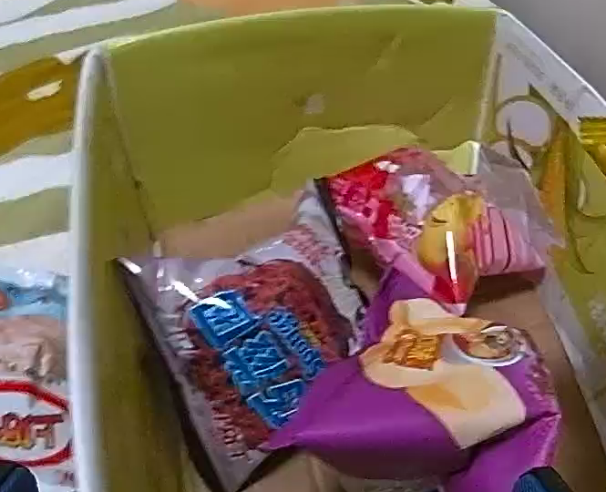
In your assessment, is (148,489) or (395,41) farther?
(395,41)

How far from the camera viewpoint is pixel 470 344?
177mm

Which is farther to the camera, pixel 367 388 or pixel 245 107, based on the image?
pixel 245 107

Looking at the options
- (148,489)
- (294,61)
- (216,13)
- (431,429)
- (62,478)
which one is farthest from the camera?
(216,13)

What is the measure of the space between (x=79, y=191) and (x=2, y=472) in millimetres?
133

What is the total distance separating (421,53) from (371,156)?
76mm

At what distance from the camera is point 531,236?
12.65 inches

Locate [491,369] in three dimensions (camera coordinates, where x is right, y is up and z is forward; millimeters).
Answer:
(60, -38, 167)

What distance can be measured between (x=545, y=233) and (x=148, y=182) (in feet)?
0.763

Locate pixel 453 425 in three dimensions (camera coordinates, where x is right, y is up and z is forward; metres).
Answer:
(0.043, -0.050, 0.150)

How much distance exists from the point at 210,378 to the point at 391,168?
0.143 meters

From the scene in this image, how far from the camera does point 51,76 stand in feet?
2.385

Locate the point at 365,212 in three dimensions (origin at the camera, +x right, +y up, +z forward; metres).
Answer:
(0.031, 0.017, 0.280)

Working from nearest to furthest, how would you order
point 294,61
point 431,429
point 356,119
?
1. point 431,429
2. point 294,61
3. point 356,119

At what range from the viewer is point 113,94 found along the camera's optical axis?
0.279 meters

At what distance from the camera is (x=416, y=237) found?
0.866 feet

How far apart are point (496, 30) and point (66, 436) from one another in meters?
0.330

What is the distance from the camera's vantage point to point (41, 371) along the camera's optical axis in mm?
227

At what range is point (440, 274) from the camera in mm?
255

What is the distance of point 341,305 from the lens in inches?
9.43

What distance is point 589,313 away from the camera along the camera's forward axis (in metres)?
0.274

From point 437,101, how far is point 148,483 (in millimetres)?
287

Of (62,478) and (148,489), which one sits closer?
(148,489)
